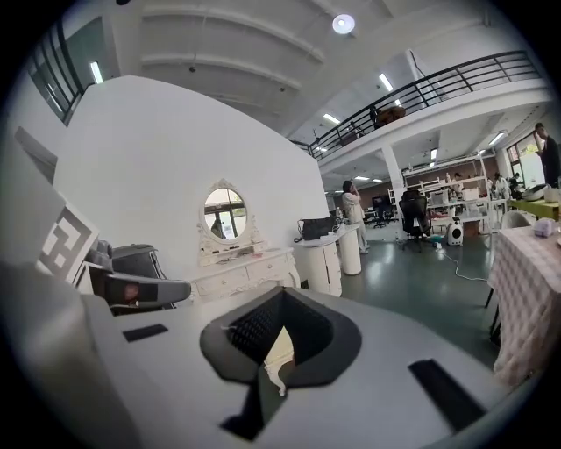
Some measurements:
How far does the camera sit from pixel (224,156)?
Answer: Looks like 1.36 meters.
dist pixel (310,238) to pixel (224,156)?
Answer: Straight line: 1.38 meters.
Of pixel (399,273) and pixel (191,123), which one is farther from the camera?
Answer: That would be pixel (399,273).
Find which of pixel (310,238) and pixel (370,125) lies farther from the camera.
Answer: Pixel (370,125) is the farther one.
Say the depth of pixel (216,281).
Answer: I'd estimate 0.87 meters.
